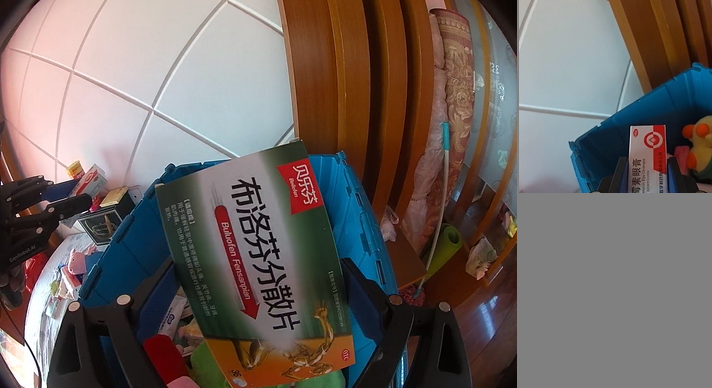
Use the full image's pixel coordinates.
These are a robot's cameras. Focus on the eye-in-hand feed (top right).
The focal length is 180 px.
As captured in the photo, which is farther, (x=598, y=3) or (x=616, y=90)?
(x=616, y=90)

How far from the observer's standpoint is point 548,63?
1.695 ft

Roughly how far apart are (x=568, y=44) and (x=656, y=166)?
51.9cm

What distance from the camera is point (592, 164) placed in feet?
1.240

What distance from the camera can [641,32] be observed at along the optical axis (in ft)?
1.789

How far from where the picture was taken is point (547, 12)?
1.564 ft

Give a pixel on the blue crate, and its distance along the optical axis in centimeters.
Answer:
(708,90), 43.4 centimeters

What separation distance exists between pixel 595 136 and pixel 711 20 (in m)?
0.736

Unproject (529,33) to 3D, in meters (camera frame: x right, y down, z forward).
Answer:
(-0.264, -0.190, 0.463)

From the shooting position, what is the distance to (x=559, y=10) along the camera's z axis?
0.495 meters

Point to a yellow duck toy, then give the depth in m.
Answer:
(701, 138), 0.410 m

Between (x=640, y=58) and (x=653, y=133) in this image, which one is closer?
(x=653, y=133)

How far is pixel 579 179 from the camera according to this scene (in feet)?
1.009

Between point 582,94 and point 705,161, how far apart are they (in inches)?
17.33

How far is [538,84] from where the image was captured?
0.513 meters

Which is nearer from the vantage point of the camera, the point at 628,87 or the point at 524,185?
the point at 524,185

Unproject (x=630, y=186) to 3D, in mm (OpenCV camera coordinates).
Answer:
(7, 54, 97)

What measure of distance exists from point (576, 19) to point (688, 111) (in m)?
0.465

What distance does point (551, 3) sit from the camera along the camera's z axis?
0.474 metres
